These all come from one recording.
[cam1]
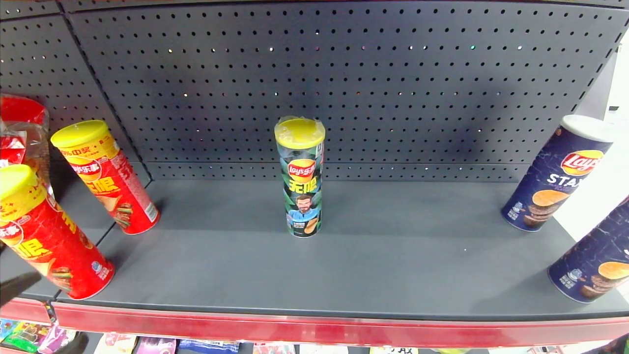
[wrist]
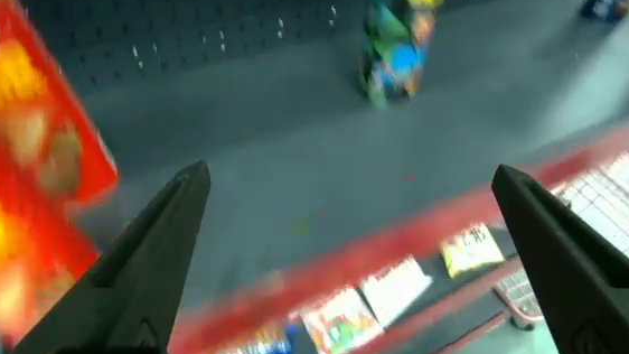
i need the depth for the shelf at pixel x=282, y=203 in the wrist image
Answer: That's 31.4 cm.
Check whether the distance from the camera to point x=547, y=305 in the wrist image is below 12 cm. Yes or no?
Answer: yes
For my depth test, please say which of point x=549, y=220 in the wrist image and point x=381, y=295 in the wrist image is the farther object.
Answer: I'd go with point x=381, y=295 in the wrist image.
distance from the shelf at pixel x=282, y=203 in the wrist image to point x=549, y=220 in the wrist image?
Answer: About 23.7 cm, straight-line.
